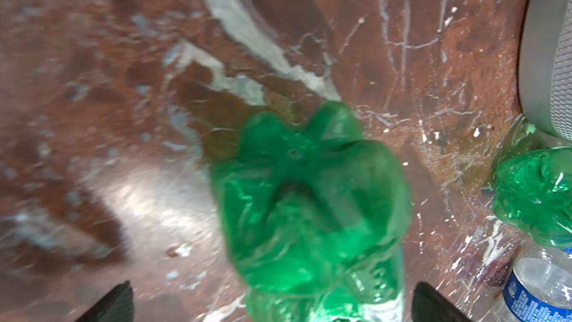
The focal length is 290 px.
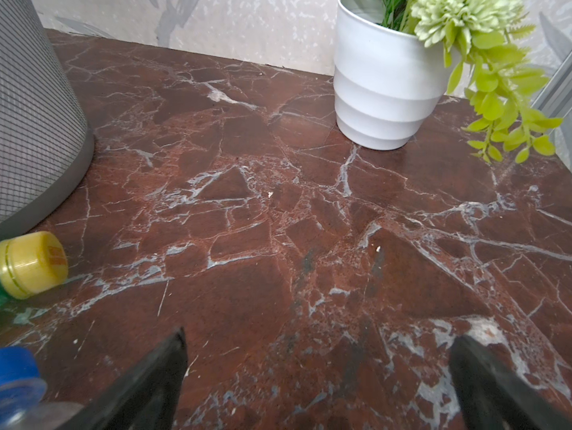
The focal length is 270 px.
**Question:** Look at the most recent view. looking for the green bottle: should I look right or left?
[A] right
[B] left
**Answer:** B

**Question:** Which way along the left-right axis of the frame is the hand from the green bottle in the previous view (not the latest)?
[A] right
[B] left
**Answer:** B

